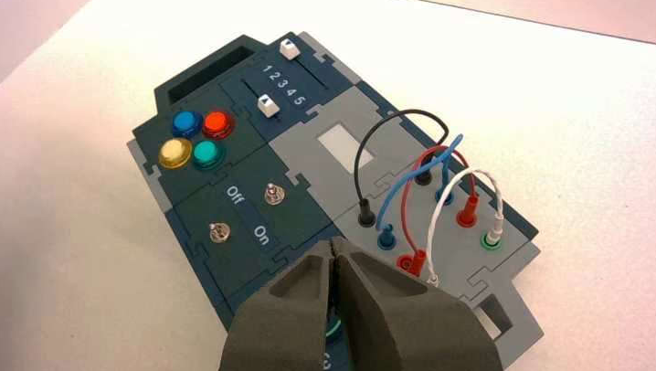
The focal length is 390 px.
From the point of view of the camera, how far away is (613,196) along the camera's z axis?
34.8 cm

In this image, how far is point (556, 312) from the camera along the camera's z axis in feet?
1.019

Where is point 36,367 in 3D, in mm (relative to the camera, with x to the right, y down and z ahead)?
(-270, 169, 341)

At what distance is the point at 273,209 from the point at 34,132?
407mm

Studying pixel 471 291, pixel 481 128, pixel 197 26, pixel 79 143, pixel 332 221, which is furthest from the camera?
pixel 197 26

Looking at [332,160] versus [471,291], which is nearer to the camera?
[471,291]

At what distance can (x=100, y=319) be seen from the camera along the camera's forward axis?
0.355 m

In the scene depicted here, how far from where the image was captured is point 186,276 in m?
0.364

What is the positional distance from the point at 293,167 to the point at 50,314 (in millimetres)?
288

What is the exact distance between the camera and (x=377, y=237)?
27.4 centimetres

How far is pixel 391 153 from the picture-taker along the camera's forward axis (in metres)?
0.305

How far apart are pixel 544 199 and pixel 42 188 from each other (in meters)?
0.540

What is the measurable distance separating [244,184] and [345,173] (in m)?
0.082

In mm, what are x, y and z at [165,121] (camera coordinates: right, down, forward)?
(-152, -60, 354)

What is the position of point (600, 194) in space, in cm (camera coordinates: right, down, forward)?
(23.9, 0.8, 35.1)

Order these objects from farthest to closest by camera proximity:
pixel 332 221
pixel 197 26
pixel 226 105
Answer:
pixel 197 26
pixel 226 105
pixel 332 221

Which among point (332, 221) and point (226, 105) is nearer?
point (332, 221)

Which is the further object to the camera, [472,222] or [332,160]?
[332,160]

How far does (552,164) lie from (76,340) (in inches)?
18.65

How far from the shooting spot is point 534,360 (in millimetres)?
297

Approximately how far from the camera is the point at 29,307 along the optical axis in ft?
1.218

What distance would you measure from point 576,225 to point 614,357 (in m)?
0.104

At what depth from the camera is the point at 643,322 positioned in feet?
0.985
